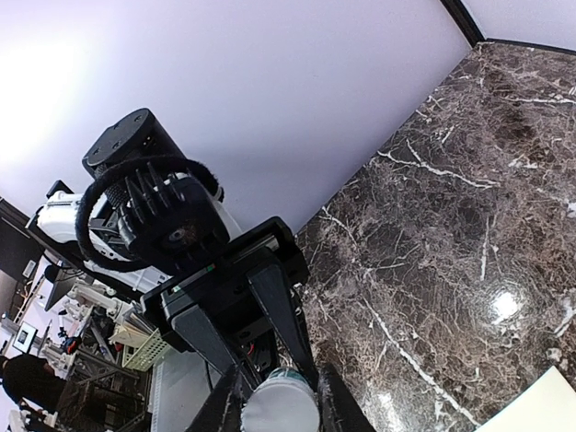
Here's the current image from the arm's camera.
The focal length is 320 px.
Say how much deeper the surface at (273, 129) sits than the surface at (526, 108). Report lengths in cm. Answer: 24 cm
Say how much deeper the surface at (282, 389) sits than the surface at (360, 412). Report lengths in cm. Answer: 2 cm
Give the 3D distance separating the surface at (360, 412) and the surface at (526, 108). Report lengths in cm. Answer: 49 cm
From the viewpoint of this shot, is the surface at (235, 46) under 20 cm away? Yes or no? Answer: no
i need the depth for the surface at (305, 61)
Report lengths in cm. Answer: 55 cm
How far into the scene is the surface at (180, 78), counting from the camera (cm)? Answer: 52 cm
